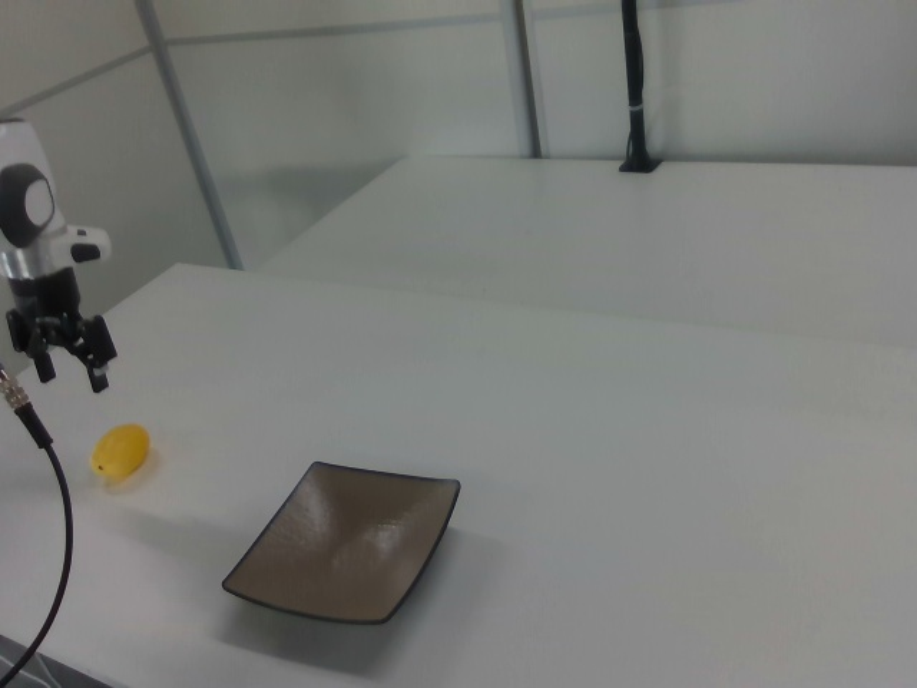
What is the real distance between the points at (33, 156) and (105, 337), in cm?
23.3
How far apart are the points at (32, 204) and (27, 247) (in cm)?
9.3
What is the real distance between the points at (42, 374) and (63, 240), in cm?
21.6
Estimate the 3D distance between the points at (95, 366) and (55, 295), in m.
0.103
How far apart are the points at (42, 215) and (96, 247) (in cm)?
10.0
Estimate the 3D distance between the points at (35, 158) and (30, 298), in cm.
17.1
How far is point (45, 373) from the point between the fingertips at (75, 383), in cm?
4.6
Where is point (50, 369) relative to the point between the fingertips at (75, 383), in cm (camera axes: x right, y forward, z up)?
-3.9, 1.5, 1.9
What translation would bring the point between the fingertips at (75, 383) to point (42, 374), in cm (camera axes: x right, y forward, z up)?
-4.5, 0.3, 1.1
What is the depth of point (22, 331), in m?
1.139
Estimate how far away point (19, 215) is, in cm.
93.0
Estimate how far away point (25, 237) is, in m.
0.948
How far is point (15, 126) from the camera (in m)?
0.980
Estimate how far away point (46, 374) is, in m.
1.164
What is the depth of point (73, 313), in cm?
109.1
